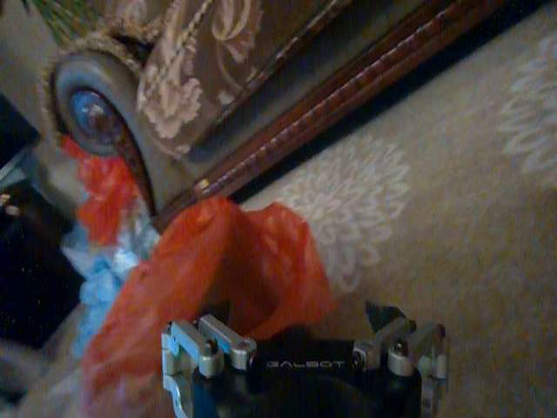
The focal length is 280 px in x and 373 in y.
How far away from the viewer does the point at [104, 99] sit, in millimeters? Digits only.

853

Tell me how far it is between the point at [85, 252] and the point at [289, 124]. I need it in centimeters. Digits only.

99.6

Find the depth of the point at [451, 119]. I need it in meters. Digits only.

0.590

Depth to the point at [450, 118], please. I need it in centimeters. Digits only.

59.4

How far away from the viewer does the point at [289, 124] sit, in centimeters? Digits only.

78.0

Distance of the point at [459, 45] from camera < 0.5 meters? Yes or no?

no

